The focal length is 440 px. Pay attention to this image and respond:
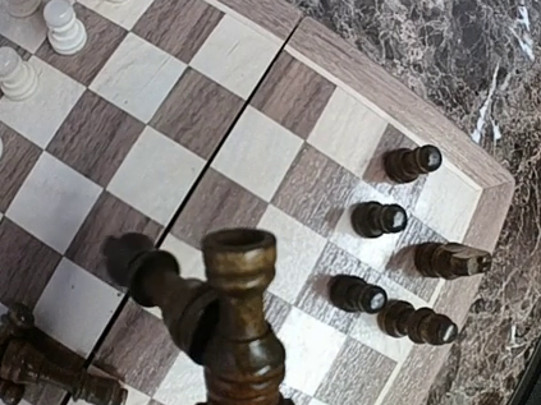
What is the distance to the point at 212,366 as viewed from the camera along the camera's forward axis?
0.082m

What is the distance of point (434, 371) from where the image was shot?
19.2 cm

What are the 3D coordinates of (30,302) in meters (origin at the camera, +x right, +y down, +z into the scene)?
(-0.092, 0.040, 0.150)

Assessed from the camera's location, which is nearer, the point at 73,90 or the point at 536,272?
the point at 73,90

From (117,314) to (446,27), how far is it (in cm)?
24.1

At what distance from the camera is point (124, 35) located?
16.8cm

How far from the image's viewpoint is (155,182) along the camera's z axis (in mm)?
166

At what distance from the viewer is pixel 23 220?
0.152 meters

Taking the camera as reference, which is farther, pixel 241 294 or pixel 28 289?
pixel 28 289

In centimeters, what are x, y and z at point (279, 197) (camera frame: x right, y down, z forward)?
(0.4, -0.2, 17.8)

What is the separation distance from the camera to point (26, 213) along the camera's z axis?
0.499 ft

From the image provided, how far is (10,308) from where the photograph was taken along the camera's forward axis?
139 mm

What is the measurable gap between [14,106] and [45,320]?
0.285ft

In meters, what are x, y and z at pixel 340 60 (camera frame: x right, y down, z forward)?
(0.033, -0.064, 0.191)

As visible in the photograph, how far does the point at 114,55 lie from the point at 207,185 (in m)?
0.067

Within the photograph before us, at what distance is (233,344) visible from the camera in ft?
0.263

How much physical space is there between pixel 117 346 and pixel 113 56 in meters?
0.117

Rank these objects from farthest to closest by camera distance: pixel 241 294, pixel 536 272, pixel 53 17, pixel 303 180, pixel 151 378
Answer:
pixel 536 272, pixel 303 180, pixel 151 378, pixel 53 17, pixel 241 294

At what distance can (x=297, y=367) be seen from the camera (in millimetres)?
175

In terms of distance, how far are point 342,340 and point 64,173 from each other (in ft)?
0.437

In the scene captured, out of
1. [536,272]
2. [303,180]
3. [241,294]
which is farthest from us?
[536,272]

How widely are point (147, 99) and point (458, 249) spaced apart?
0.141 m

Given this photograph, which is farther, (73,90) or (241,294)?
(73,90)
